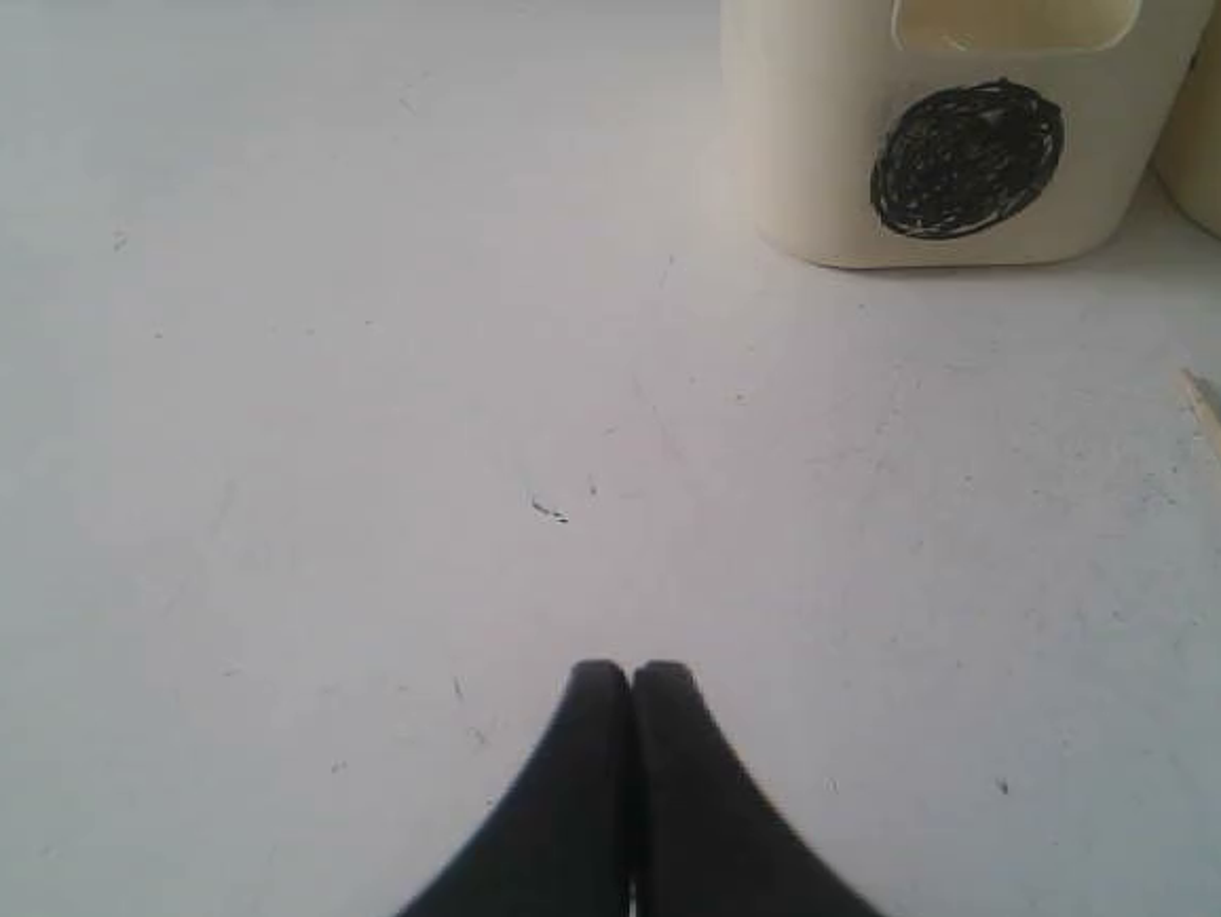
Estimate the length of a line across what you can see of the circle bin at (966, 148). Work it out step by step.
Real size: about 15.6 cm
Edge pixels: (736, 134), (1158, 134)
Apparent size = 1158 - 736 = 422 px
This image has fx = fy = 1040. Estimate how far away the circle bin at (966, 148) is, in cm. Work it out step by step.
Depth = focal length * real size / apparent size = 1040 * 15.6 / 422 = 38.4 cm
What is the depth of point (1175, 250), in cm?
42.9
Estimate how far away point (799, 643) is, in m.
0.28
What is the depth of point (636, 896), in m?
0.10
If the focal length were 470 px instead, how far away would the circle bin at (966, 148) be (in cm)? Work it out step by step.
Depth = focal length * real size / apparent size = 470 * 15.6 / 422 = 17.4 cm
